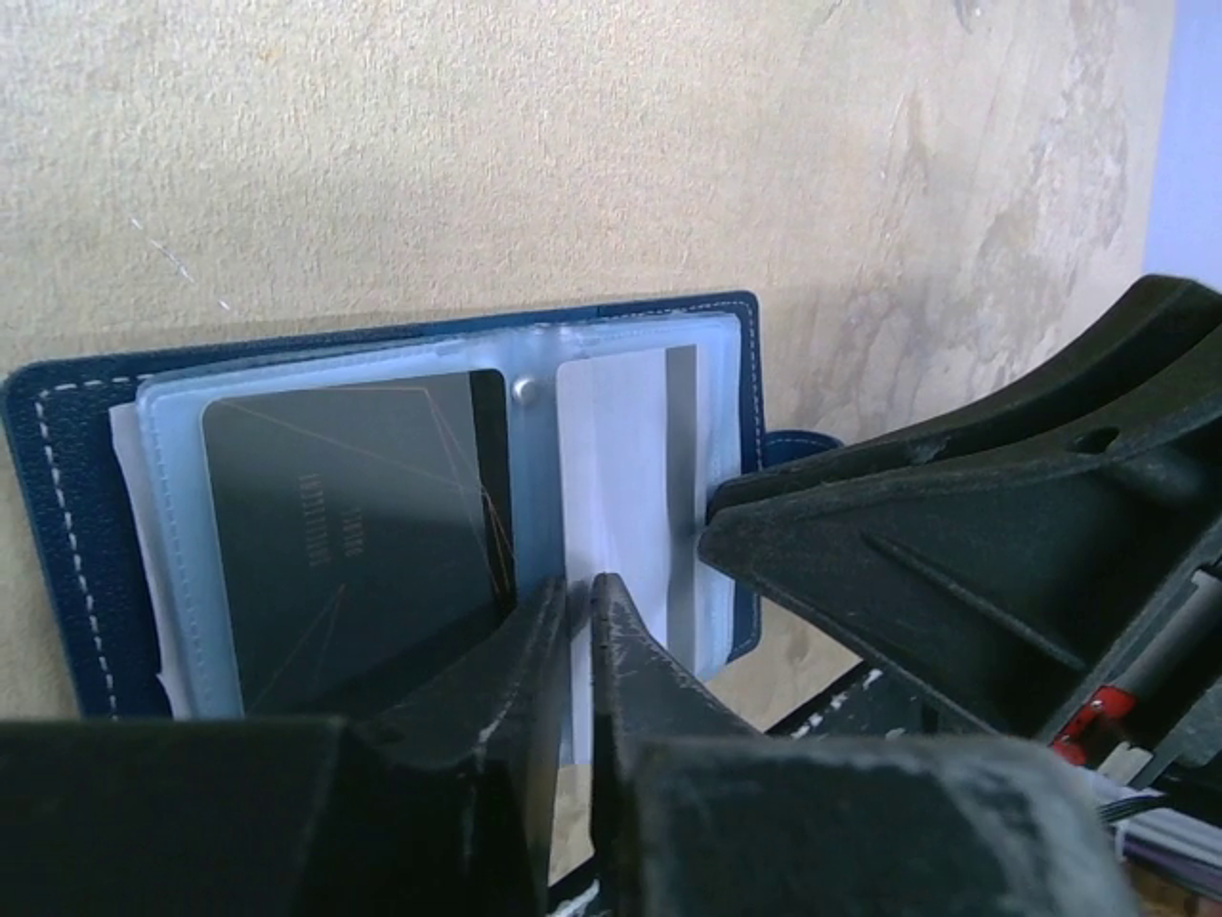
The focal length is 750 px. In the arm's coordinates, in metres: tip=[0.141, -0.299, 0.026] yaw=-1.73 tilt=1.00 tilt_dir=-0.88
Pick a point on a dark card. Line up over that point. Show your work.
Dark card: at (363, 495)
Where the gripper would land: (527, 573)
Error right in the image ~ -0.041 m
Error up in the image ~ 0.024 m
Image right, in the arm's axes = (cos(yaw), sin(yaw)) = (cos(-1.73), sin(-1.73)) = (-0.159, -0.987)
Image up, in the arm's axes = (-sin(yaw), cos(yaw)) = (0.987, -0.159)
Move = error right * image right + error up * image up = -0.041 * (-0.159, -0.987) + 0.024 * (0.987, -0.159) = (0.030, 0.037) m
Goal = tip + move = (0.141, -0.299) + (0.030, 0.037) = (0.171, -0.262) m
Distance to move = sqrt(0.030**2 + 0.037**2) = 0.048 m
Lined up before the move (within 0.02 m)? 0.048 >= 0.02, so no
